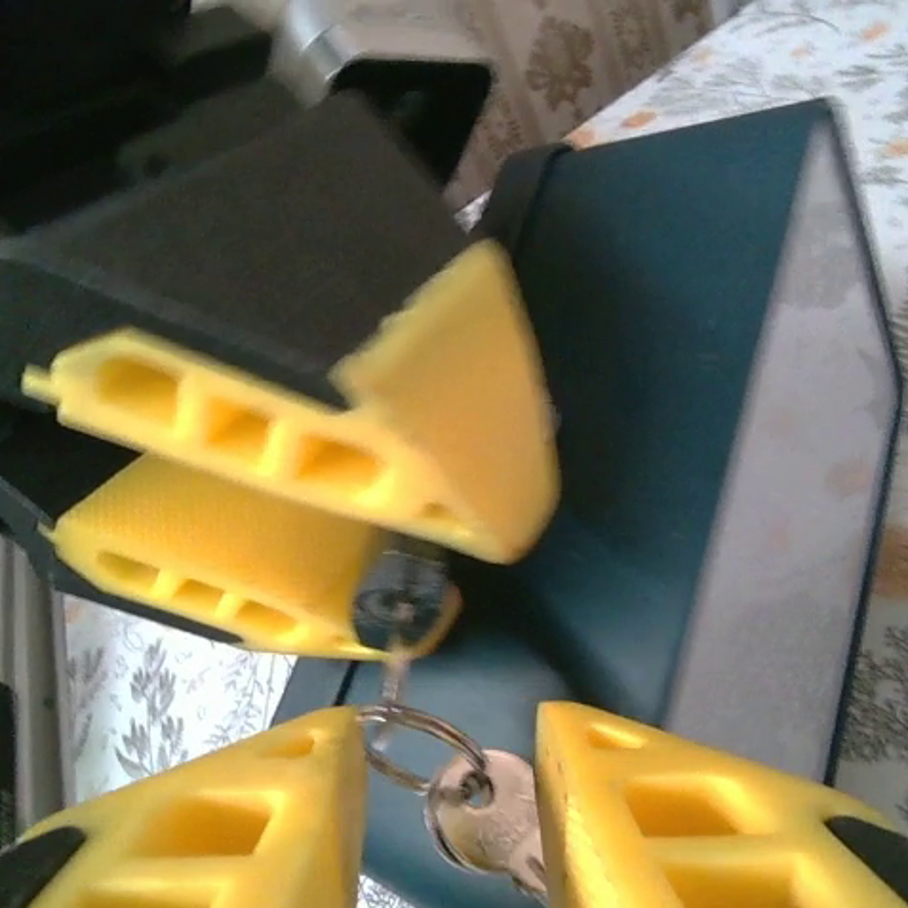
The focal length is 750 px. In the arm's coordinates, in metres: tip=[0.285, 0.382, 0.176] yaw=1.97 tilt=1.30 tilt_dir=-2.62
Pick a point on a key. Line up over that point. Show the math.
Key: at (480, 817)
Where the gripper would land: (508, 800)
Offset right in the picture ≈ -0.005 m
Offset up in the picture ≈ -0.001 m
Picture right, in the arm's axes = (cos(yaw), sin(yaw)) = (cos(1.97), sin(1.97)) = (-0.389, 0.921)
Picture up, in the arm's axes = (-sin(yaw), cos(yaw)) = (-0.921, -0.389)
Move = offset right × picture right + offset up × picture up = -0.005 × (-0.389, 0.921) + (-0.001) × (-0.921, -0.389) = (0.003, -0.004) m
Goal = tip + move = (0.285, 0.382) + (0.003, -0.004) = (0.288, 0.378) m
Distance to move = √(0.003² + (-0.004)²) = 0.005 m
Lined up to begin with (within 0.02 m)? 0.005 < 0.02, so yes
